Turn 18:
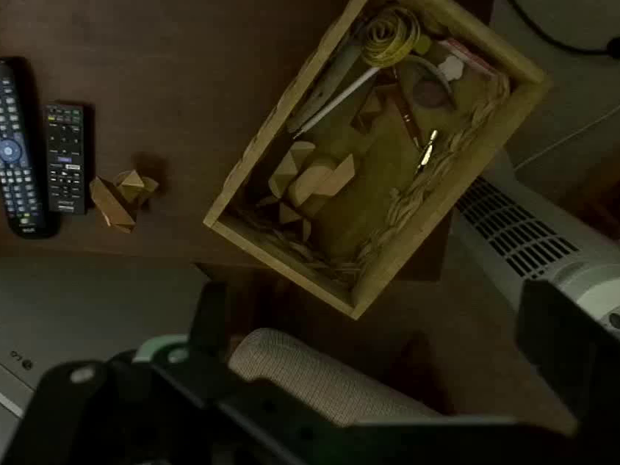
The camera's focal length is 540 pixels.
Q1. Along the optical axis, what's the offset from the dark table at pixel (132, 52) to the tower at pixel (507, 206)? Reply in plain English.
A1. Behind the dark table at pixel (132, 52), at a greater camera distance, sits the tower at pixel (507, 206), by 23.6 cm.

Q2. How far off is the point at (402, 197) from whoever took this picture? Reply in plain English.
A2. The picture puts the point at (402, 197) at a depth of 63.9 cm.

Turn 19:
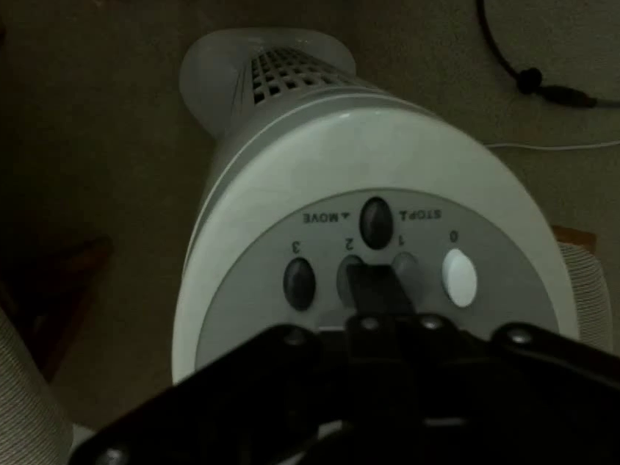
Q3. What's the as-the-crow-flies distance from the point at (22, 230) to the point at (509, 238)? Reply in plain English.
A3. The point at (509, 238) lies at a distance from the point at (22, 230) of about 93.8 cm.

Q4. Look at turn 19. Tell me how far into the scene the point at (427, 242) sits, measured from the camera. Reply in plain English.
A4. The camera is separated from the point at (427, 242) by 18.1 cm.

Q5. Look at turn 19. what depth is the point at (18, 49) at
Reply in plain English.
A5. Judging by eye, the point at (18, 49) is 79.7 cm from the camera.

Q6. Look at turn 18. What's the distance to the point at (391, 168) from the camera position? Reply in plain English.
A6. In camera coordinates, the point at (391, 168) has a depth of 63.9 cm.

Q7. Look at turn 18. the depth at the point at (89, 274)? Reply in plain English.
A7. The z-distance from the camera to the point at (89, 274) is 90.0 cm.

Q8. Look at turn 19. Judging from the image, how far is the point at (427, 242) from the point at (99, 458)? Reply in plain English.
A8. The direct distance between the point at (427, 242) and the point at (99, 458) works out to 12.6 cm.

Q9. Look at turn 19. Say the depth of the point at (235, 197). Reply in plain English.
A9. The distance from the camera to the point at (235, 197) is 17.8 cm.

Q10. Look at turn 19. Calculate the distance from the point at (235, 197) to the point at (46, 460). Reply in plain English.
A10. Going straight from the point at (235, 197) to the point at (46, 460) covers 50.0 cm.

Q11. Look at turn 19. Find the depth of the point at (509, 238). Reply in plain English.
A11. The estimated depth of the point at (509, 238) from the camera is 18.3 cm.

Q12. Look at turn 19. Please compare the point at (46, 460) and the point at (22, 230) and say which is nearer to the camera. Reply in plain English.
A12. The nearer to the camera, of the point at (46, 460) and the point at (22, 230), is the point at (46, 460).

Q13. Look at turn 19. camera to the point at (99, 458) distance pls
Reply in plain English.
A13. The depth of the point at (99, 458) is 8.3 cm.

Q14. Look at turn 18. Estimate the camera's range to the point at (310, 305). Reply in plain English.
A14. In camera coordinates, the point at (310, 305) has a depth of 134.8 cm.

